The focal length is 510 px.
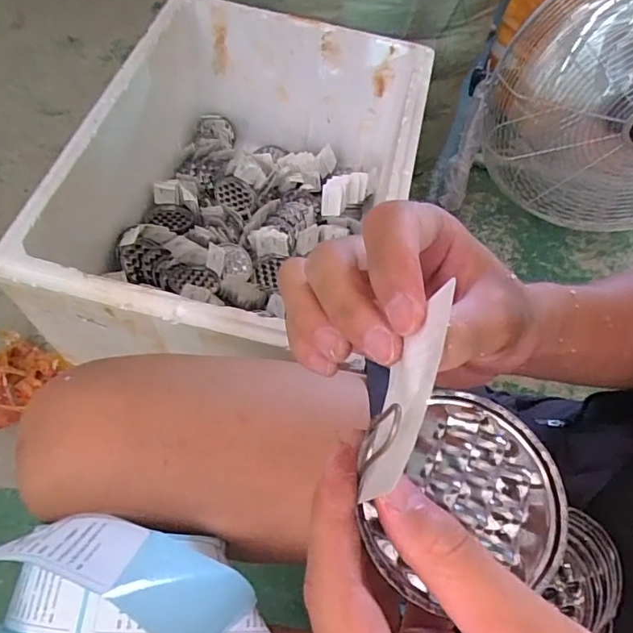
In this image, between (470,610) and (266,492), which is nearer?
(470,610)

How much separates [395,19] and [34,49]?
0.863 metres

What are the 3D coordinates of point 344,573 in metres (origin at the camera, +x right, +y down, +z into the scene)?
(0.008, 0.076, 0.151)

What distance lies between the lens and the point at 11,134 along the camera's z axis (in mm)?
1068

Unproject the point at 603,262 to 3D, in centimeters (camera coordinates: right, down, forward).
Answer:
(57.5, -10.8, 102.4)

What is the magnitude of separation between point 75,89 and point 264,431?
1212 millimetres

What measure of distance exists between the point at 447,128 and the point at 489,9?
0.232 meters

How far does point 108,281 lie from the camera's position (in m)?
0.556

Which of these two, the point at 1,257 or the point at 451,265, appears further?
the point at 1,257

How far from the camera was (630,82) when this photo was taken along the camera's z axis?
2.680 feet

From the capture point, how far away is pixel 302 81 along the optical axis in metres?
0.895

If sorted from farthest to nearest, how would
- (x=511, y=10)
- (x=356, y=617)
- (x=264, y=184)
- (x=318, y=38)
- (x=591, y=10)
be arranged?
(x=511, y=10) → (x=264, y=184) → (x=318, y=38) → (x=591, y=10) → (x=356, y=617)

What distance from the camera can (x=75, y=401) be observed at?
30.3 cm

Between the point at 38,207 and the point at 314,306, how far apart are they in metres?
0.529

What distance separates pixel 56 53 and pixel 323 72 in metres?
0.750

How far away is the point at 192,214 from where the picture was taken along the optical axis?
88.1 cm

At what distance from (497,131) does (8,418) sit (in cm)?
95.4

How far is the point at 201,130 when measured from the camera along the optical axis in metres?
1.008

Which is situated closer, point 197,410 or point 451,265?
point 451,265

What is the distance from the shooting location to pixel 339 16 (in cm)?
87.2

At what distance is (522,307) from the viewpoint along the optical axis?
21.9 cm

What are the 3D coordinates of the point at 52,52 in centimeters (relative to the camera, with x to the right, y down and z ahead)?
(-63.5, -63.5, 121.8)

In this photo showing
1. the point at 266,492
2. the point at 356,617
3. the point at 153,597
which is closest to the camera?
the point at 356,617
